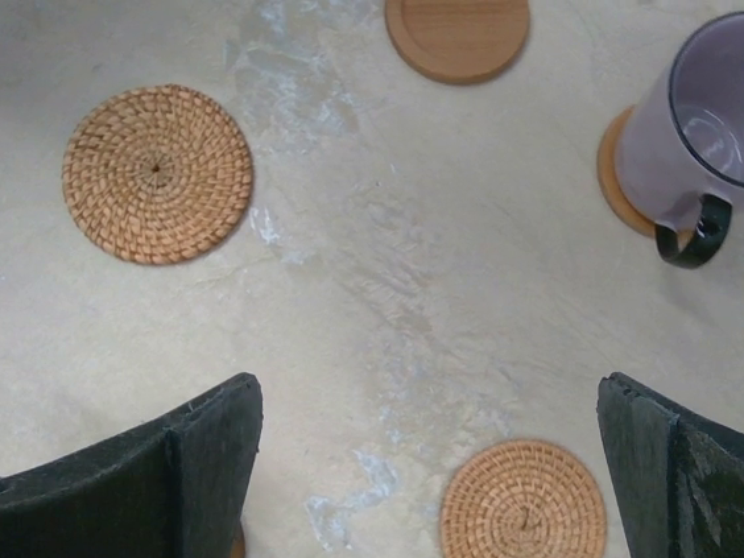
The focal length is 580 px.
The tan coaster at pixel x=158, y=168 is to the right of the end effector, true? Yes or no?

No

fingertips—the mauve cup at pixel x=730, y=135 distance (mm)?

About 294 mm

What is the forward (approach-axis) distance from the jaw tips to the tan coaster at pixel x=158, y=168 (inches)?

About 7.8 in

